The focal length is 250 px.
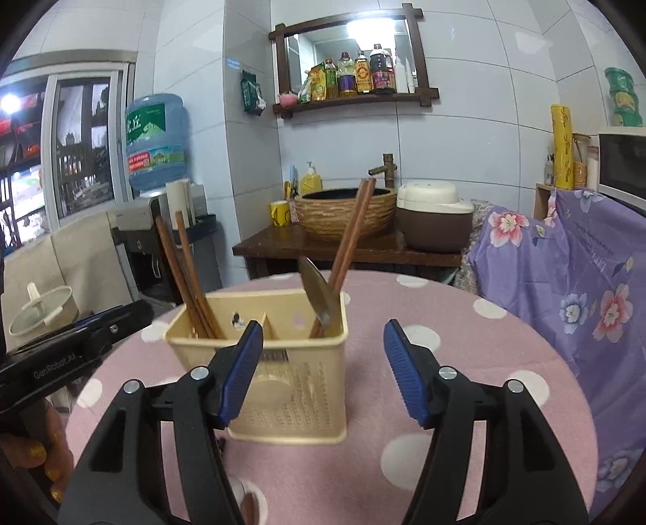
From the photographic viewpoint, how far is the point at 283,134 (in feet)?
3.671

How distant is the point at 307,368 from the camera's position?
158 mm

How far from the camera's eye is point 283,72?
0.963 meters

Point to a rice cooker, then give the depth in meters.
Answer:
[434, 220], 0.597 meters

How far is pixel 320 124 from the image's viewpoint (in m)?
1.044

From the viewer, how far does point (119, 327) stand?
10.7 centimetres

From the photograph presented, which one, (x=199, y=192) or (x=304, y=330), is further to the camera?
(x=199, y=192)

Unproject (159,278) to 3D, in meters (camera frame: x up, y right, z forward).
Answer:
(-0.070, -0.676, 0.861)

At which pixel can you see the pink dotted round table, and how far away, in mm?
(464,364), 282 mm

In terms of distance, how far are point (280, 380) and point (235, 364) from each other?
0.316 ft

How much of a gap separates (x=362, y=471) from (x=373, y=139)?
1130 mm

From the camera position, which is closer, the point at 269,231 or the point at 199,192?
the point at 199,192

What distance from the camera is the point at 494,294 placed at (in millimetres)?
554

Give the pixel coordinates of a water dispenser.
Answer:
(158, 162)

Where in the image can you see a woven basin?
(343,214)

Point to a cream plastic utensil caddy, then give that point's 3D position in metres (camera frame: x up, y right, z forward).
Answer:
[291,388], at (-0.095, -0.024, 0.168)

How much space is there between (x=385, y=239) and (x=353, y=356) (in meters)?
0.526

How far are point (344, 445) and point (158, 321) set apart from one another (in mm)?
447

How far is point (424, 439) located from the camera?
19.4cm

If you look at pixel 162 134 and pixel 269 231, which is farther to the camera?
pixel 269 231

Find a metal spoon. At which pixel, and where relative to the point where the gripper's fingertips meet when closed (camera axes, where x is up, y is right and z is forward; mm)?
[319,299], offset (7, -4, 62)

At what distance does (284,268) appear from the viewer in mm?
950

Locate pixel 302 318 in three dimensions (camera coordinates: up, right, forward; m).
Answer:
(-0.052, -0.019, 0.220)
